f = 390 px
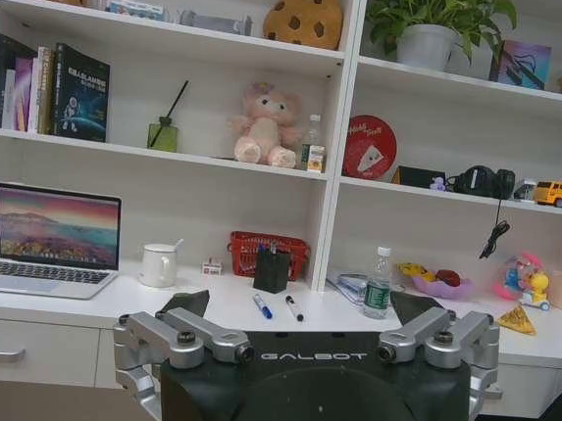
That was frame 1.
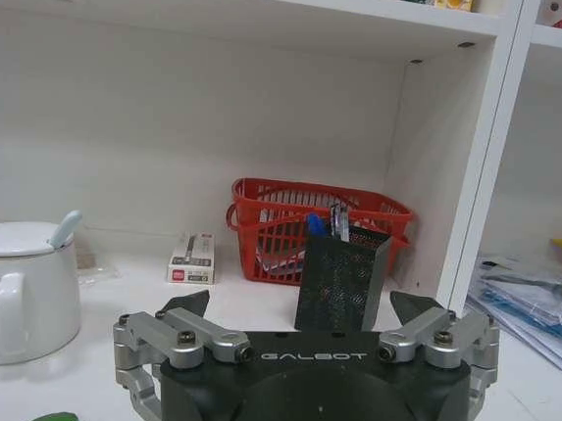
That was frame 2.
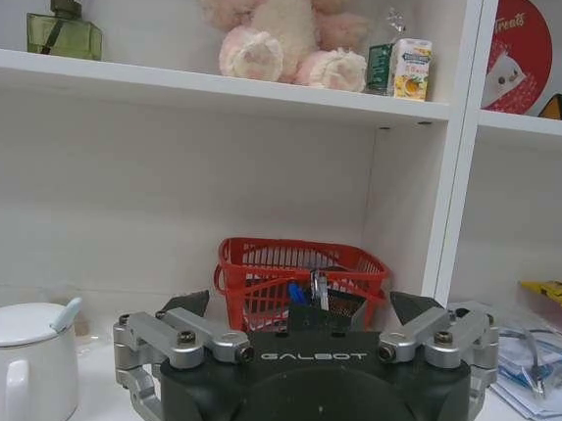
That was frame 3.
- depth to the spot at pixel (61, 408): 33.8 cm
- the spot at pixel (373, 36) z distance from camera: 52.8 cm
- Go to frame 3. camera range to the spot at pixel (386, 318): 55.6 cm
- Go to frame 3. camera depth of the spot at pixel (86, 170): 61.3 cm
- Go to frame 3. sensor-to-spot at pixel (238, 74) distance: 43.4 cm
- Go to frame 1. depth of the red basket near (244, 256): 113.1 cm
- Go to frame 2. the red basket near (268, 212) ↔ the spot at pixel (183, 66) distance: 28.0 cm
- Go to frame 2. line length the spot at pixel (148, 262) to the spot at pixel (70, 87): 29.5 cm
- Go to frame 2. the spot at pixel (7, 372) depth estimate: 28.6 cm
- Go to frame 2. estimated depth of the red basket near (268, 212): 46.3 cm
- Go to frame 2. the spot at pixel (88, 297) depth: 41.0 cm
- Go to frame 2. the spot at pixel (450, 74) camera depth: 46.3 cm
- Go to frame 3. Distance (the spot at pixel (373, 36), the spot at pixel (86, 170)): 48.4 cm
